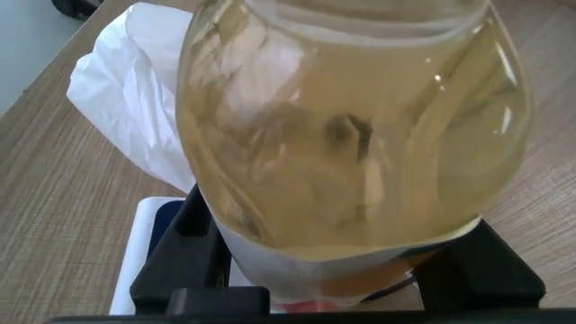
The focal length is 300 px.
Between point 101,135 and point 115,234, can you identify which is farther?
point 101,135

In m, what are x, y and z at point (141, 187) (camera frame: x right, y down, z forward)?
(-0.112, 0.021, 0.226)

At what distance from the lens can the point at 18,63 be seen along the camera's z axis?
3.836 ft

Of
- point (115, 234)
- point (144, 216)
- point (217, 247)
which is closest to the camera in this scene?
point (217, 247)

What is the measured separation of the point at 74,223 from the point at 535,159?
386 millimetres

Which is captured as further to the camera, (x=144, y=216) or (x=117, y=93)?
(x=117, y=93)

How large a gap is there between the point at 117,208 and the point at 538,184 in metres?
0.353

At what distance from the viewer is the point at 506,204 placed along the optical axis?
0.287 meters

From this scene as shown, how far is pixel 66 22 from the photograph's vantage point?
1450 millimetres

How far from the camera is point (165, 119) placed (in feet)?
0.644

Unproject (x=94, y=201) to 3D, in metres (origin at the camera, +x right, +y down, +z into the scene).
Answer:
(-0.135, 0.028, 0.205)

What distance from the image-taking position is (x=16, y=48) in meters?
1.214

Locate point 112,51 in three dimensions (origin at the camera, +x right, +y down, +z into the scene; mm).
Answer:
(-128, -80, 214)

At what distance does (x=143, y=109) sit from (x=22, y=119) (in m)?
0.107

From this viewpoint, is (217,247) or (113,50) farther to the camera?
(113,50)

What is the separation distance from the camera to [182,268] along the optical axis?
0.238ft

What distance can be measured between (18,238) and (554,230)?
15.45 inches

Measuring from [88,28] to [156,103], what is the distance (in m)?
0.217

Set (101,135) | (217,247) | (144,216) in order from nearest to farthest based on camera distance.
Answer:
(217,247), (144,216), (101,135)

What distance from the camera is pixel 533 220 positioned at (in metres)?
0.262

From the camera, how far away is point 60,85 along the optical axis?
0.850ft

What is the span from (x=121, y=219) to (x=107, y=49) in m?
0.125

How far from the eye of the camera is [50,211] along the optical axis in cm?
18.9
